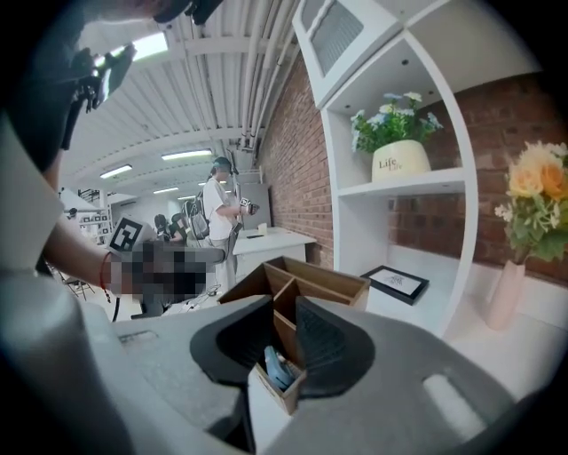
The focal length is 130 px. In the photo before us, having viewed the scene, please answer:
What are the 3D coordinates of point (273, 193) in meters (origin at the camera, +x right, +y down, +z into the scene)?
(-0.184, -0.596, 2.261)

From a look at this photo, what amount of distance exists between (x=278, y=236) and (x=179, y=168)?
4.625 m

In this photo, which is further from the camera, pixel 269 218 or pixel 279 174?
pixel 269 218

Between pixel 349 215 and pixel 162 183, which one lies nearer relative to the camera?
pixel 349 215

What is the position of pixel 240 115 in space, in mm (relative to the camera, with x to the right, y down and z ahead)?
(-868, -2205, 2085)

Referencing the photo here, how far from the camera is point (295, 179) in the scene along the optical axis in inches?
51.71

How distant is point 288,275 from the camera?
207 millimetres

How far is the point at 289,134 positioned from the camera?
1.271m

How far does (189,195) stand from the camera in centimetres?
381.1

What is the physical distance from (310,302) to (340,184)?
0.297 metres

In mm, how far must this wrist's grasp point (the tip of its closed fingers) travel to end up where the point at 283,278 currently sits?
117

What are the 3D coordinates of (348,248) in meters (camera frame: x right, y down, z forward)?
(0.171, 0.055, 0.335)

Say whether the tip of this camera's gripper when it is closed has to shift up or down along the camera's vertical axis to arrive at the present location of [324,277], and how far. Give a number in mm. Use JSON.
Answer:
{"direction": "down", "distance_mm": 31}

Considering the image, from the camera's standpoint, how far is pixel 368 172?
326 millimetres

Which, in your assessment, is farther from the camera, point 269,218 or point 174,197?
point 174,197

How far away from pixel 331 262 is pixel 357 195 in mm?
691

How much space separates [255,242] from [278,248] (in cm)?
29.1

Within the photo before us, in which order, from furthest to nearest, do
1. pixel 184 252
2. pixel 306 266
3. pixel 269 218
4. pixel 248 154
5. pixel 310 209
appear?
pixel 248 154 > pixel 269 218 > pixel 310 209 > pixel 306 266 > pixel 184 252

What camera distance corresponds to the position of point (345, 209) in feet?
1.051

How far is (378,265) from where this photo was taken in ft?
1.236

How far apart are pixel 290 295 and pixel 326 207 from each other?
0.785m

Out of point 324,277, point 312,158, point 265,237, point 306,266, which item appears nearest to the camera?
point 324,277

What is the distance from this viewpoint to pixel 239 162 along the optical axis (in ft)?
11.909

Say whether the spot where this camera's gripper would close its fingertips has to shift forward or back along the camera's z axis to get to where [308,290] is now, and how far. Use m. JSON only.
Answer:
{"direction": "forward", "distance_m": 0.070}

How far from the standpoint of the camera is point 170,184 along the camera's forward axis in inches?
141.30

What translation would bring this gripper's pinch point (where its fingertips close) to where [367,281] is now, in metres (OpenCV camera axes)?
(0.121, 0.020, 0.051)

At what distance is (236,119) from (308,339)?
10.700 ft
